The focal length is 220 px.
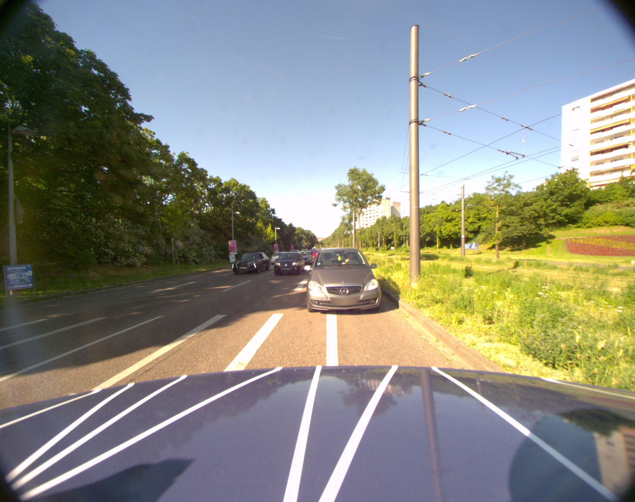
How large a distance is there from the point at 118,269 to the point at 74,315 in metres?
10.9

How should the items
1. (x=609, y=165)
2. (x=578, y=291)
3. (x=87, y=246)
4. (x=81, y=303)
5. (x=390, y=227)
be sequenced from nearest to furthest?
(x=578, y=291)
(x=81, y=303)
(x=87, y=246)
(x=390, y=227)
(x=609, y=165)

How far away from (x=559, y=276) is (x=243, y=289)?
51.3 ft

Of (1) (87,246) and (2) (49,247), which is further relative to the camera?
(1) (87,246)

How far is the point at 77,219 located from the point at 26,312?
492 inches

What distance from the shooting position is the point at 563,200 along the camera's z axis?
35.4 metres

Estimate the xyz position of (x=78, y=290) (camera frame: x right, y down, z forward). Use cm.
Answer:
(-1058, 173, 1000)

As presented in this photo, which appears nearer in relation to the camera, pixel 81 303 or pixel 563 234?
pixel 81 303

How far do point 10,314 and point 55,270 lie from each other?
266 inches

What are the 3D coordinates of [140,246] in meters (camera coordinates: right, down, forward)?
(-13.70, -0.32, 17.51)

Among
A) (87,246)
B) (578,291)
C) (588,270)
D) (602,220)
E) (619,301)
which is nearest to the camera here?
(619,301)

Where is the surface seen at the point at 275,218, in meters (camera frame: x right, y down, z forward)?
(-10.88, -8.47, 58.34)

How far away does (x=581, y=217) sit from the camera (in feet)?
115

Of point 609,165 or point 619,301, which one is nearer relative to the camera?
point 619,301

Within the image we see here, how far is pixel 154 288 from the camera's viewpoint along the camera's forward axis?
11371 mm

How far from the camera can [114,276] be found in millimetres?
14013

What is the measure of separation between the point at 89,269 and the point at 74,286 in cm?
262

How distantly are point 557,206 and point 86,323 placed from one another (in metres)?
53.9

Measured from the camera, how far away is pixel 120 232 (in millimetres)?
16168

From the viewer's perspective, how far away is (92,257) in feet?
43.4

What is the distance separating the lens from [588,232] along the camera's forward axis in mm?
33349

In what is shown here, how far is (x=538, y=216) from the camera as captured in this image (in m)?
33.2

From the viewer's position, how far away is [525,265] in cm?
1498
